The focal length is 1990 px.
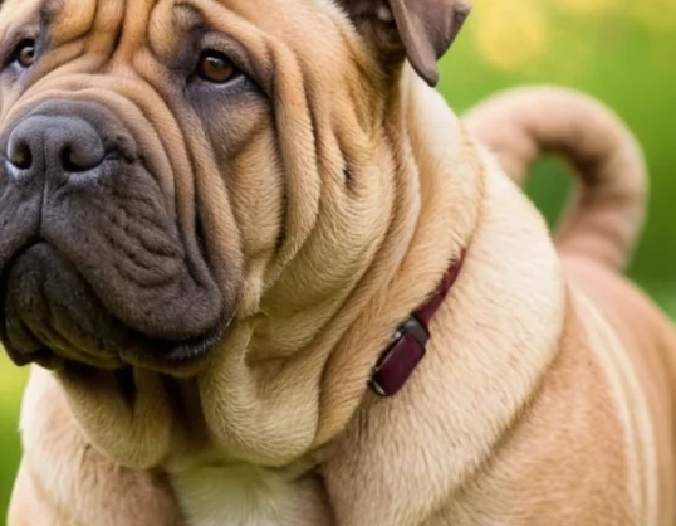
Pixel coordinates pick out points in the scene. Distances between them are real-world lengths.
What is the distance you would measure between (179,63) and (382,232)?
15.0 inches

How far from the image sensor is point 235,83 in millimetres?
2750

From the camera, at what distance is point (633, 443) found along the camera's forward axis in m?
3.15

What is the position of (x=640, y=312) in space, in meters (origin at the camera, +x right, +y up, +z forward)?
(0.55, -0.09, 3.69)

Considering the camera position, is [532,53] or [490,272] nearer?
[490,272]

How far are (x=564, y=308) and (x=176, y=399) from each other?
617 mm

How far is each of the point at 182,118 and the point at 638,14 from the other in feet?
26.7

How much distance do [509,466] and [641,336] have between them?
2.53ft

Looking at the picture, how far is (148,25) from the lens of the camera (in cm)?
277

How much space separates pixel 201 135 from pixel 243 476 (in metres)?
0.56

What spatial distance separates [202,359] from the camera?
8.96 ft

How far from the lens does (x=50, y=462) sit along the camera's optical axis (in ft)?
9.93

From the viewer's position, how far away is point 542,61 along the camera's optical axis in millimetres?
10158

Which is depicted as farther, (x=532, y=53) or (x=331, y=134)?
(x=532, y=53)

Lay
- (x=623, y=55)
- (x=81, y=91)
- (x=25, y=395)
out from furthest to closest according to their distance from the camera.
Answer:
(x=623, y=55), (x=25, y=395), (x=81, y=91)

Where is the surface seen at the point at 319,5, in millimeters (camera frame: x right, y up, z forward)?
(-27, 368, 2883)

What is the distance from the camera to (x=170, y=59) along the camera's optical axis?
2.75 m

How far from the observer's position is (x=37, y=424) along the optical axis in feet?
10.2

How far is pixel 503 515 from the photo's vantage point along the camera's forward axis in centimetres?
287

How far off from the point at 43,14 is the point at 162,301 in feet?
1.62

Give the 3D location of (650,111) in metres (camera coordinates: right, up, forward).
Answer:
(1.53, 0.74, 9.92)

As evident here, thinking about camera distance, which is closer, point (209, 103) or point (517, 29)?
point (209, 103)

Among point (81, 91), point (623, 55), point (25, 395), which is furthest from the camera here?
point (623, 55)
